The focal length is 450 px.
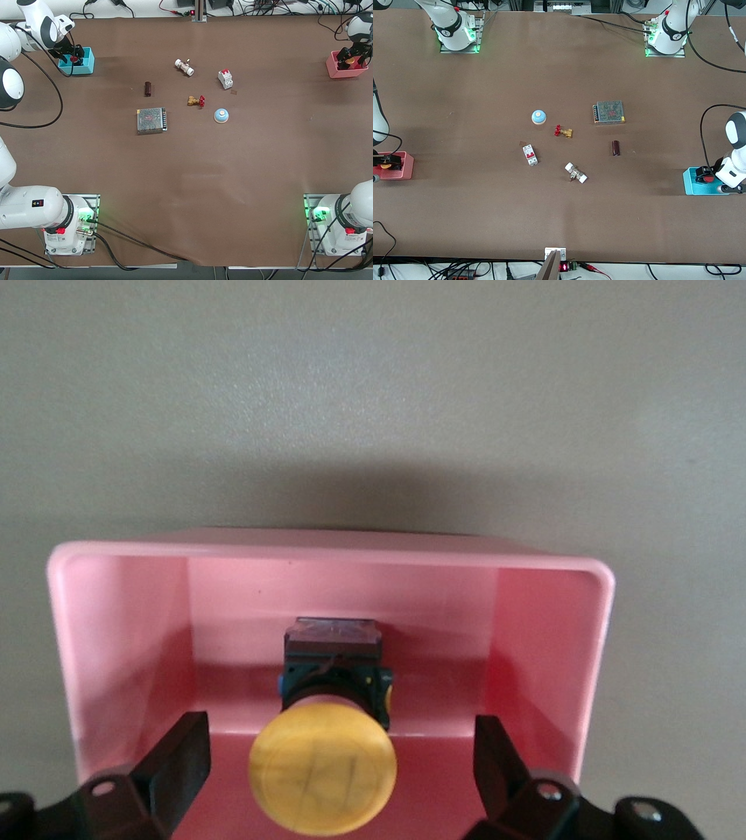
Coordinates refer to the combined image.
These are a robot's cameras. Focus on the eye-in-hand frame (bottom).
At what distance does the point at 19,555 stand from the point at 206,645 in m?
0.082

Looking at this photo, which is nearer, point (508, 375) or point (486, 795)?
point (486, 795)

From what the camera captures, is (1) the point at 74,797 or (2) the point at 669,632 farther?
(2) the point at 669,632

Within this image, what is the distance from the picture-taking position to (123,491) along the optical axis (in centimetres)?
17.6

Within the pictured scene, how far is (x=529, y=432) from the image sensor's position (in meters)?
0.179

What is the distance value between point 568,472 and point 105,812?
186 mm

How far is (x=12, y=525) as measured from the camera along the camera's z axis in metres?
0.177

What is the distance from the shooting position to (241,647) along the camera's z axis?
0.630ft

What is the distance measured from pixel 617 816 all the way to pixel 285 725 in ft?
0.256

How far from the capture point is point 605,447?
0.595 feet

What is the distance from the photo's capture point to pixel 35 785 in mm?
204

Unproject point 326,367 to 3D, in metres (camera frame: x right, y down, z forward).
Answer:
(-0.019, -0.073, 0.170)

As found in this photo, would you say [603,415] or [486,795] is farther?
[603,415]

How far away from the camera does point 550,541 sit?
0.621 feet

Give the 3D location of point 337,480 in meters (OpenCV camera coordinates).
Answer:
(-0.015, -0.032, 0.179)

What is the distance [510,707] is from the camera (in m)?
0.176
